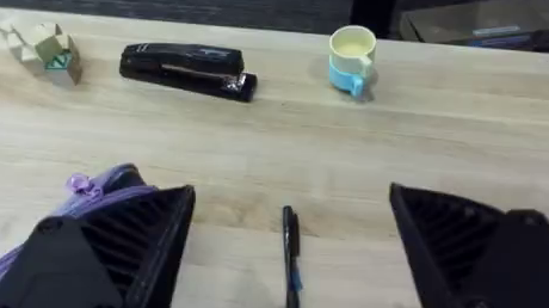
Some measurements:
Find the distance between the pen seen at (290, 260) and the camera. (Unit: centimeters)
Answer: Depth: 44 cm.
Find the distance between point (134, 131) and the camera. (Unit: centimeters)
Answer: The depth is 55 cm.
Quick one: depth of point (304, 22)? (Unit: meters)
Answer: About 1.97 m from the camera.
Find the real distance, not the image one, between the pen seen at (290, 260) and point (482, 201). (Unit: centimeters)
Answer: That's roughly 23 cm.
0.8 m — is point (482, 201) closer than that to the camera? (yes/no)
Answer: Yes.
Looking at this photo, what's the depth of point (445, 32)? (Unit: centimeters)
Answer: Roughly 179 cm.
